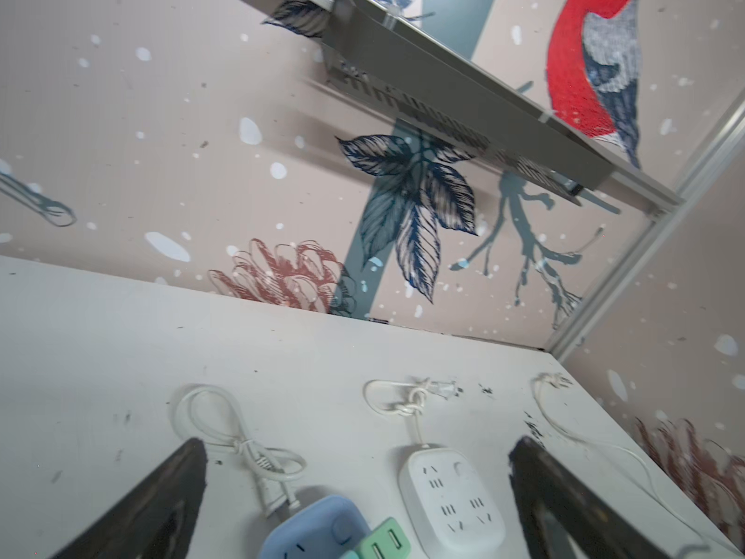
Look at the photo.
Shift the hand to face the teal plug at (388, 540): how much over and up or down?
[A] right: 0.025 meters, then up: 0.184 meters [B] right: 0.025 meters, then down: 0.184 meters [C] left: 0.025 meters, then up: 0.184 meters [D] left: 0.025 meters, then down: 0.184 meters
[B]
how much further forward from the gripper tips to the white square socket block
[A] 0.131 meters [B] 0.200 meters
[A]
Where along the depth axis is the teal plug at (388, 540), counting from the camera?
[A] 0.436 meters [B] 0.234 meters
[B]
Test item: indicate whether the white square socket block is located left or right of the gripper.
[A] right [B] left
[A]
